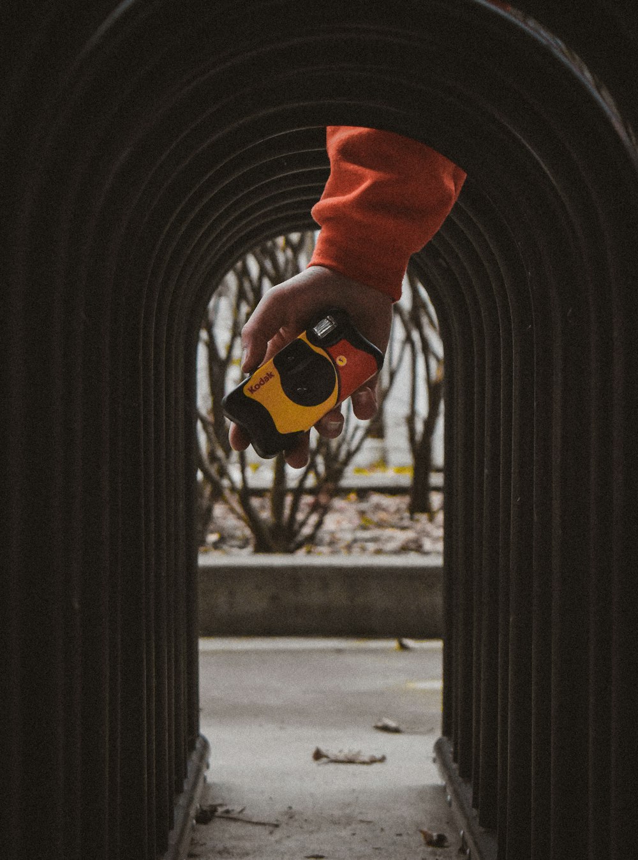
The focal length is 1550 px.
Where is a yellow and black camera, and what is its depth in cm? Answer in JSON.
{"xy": [303, 383], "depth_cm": 109.9}
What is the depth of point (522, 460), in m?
1.111
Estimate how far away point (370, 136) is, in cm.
110.9
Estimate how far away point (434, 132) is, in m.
1.079
